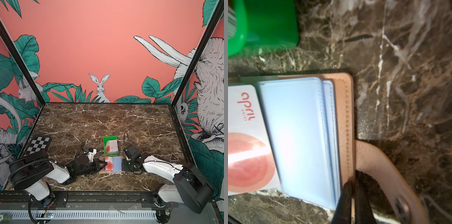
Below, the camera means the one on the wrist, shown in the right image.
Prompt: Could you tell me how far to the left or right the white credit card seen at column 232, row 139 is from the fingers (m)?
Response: To line the gripper up with the white credit card seen at column 232, row 139, it needs to move 0.09 meters left.

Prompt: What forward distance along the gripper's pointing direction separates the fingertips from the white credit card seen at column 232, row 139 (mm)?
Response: Along the tool axis, the white credit card seen at column 232, row 139 sits beyond the tool tip by 10 millimeters.

